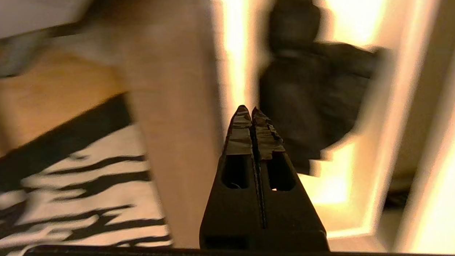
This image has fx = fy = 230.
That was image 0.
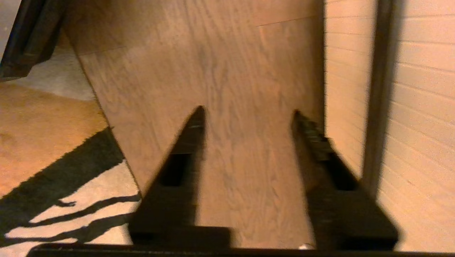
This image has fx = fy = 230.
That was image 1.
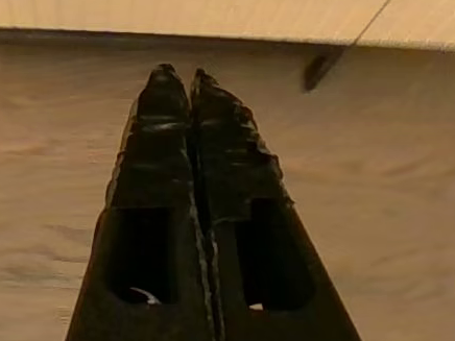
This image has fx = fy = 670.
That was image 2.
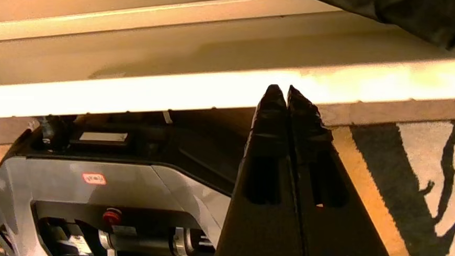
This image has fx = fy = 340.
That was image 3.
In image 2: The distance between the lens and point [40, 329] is 64.3 cm.
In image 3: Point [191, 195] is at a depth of 47.1 cm.
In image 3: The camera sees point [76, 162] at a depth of 47.8 cm.
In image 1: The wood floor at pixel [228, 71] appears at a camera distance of 50.6 cm.
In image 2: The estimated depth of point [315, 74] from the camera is 74.6 cm.
